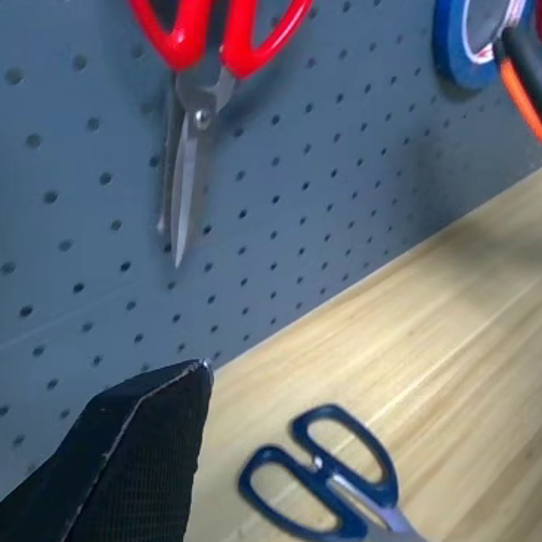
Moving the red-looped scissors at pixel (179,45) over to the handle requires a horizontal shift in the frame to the right.
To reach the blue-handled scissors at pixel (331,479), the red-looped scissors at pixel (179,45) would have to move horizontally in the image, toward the right.
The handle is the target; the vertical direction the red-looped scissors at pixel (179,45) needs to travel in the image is down.
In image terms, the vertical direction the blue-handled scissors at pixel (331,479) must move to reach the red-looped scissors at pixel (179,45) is up.
